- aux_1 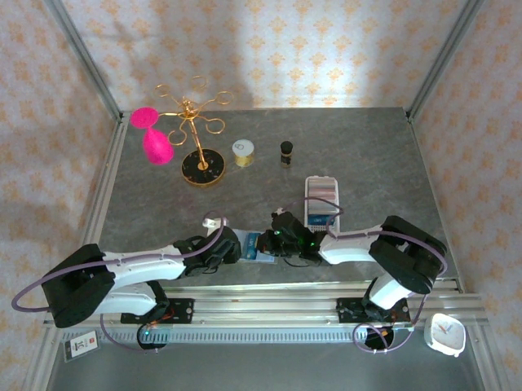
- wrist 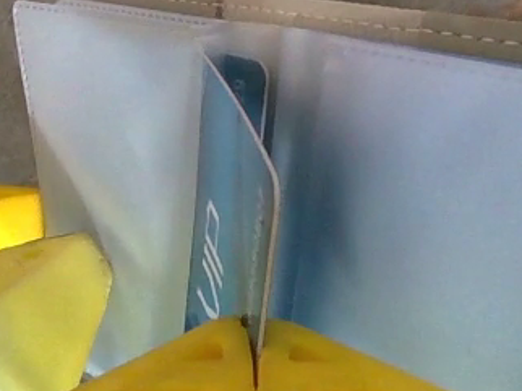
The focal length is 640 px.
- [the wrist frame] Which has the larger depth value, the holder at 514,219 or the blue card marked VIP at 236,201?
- The blue card marked VIP
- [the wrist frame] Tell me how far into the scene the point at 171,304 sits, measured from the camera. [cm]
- Approx. 13.6 cm
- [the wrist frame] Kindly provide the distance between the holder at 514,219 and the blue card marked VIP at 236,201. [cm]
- Approx. 4.4 cm
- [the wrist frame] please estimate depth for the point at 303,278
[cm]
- Approx. 11.3 cm
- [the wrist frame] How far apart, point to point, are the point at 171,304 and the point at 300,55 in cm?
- Approx. 6.1 cm
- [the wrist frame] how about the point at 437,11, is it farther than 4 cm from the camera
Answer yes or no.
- Yes
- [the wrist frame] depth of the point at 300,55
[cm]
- Approx. 10.5 cm
